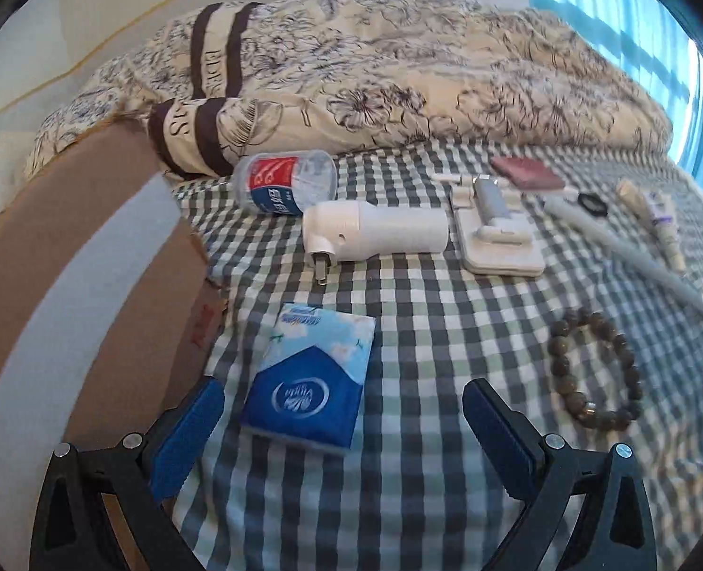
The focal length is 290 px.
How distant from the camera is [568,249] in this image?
18.7cm

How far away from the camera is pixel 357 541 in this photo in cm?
9.0

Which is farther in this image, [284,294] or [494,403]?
[284,294]

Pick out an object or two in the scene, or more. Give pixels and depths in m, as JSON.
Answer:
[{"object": "brown cardboard box", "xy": [94, 266], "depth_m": 0.077}, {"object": "checked sheet", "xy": [425, 493], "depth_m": 0.101}]

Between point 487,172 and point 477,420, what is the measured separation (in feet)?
0.882

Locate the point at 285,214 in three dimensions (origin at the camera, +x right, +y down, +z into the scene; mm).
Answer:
(-63, -69, 268)

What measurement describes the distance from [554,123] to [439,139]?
180 millimetres

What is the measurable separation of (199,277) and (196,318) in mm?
24

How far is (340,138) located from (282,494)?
33.4 cm

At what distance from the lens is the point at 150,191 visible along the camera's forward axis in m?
0.110

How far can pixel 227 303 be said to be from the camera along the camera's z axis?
0.195 meters

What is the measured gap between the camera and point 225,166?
13.33 inches

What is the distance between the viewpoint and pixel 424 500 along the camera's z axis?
0.099m

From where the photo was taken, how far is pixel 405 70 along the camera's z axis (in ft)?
1.042

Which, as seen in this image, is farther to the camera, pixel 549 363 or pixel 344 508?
pixel 549 363

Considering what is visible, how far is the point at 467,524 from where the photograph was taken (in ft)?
0.286

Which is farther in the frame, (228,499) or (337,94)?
(337,94)

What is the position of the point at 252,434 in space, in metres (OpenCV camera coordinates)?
(-0.051, 0.077, 0.130)
